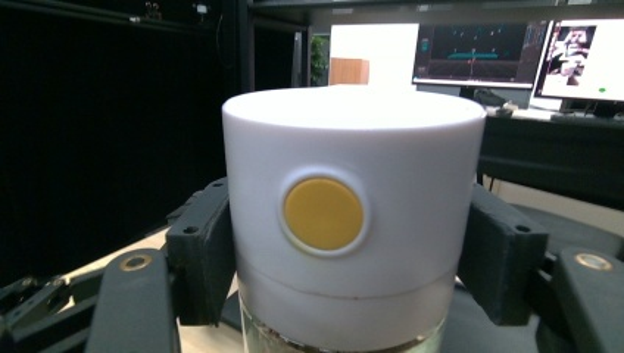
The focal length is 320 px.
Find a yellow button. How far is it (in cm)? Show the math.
Position in the image: (324, 211)
Edges: (284, 214), (362, 214)
Size in the image = 362 - 284 = 78 px
True size: about 1.5 cm
Depth = focal length * true size / size in the image = 320 * 1.5 / 78 = 6.2 cm
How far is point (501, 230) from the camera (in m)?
0.07
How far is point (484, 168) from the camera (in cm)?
33.3
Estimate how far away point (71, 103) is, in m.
1.10
